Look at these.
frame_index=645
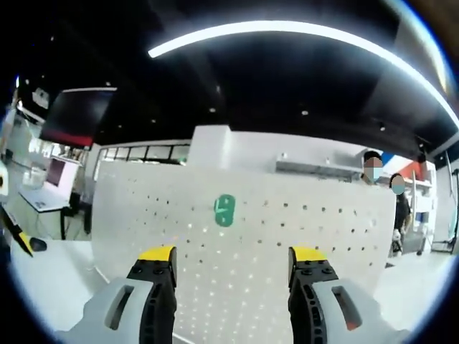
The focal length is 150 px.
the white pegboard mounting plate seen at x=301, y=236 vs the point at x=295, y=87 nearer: white pegboard mounting plate seen at x=301, y=236
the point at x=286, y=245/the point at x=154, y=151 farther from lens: point at x=154, y=151
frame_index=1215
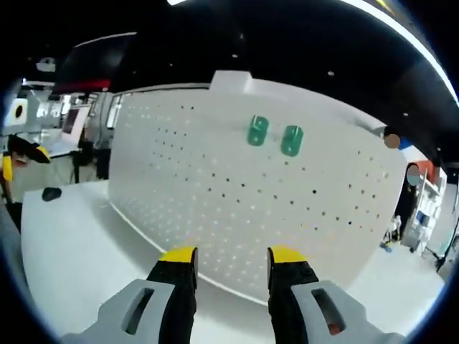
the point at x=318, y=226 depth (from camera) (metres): 0.19
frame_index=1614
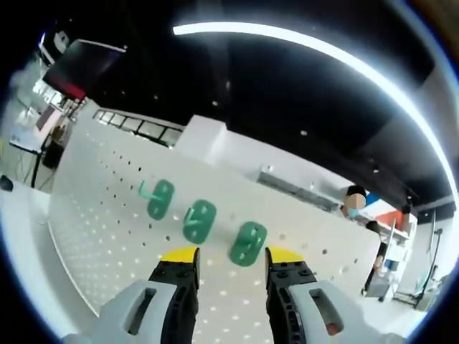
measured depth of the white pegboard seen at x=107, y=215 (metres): 0.16
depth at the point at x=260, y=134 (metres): 2.69
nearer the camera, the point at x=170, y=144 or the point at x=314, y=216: point at x=314, y=216
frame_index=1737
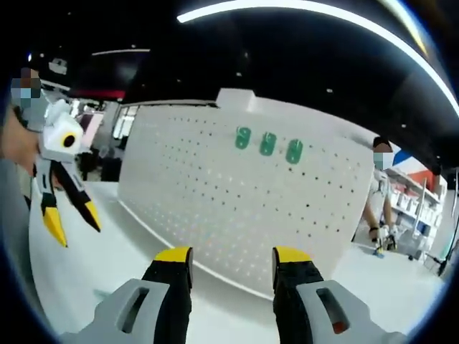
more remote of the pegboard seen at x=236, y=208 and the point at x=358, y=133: point at x=358, y=133
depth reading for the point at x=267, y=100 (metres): 2.74
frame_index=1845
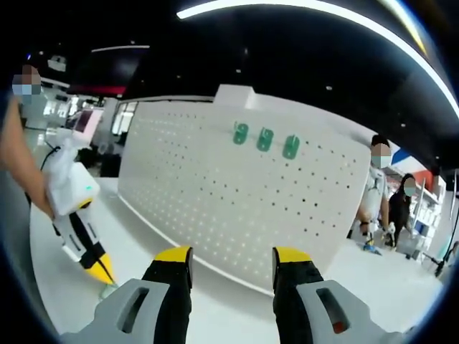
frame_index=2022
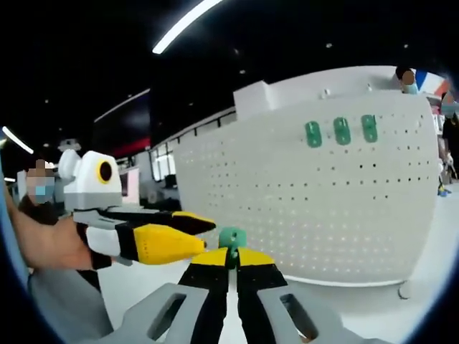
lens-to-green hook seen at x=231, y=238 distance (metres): 0.12
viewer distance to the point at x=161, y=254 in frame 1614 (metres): 0.14
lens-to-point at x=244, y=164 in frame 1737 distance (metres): 0.29
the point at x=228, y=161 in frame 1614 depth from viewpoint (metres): 2.80
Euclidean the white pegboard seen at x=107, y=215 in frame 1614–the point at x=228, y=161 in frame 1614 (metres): 2.67
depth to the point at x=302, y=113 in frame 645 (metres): 2.10
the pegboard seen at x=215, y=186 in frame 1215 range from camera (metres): 0.24
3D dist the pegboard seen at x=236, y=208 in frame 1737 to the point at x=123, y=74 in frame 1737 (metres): 0.89
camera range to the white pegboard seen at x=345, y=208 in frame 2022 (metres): 0.20
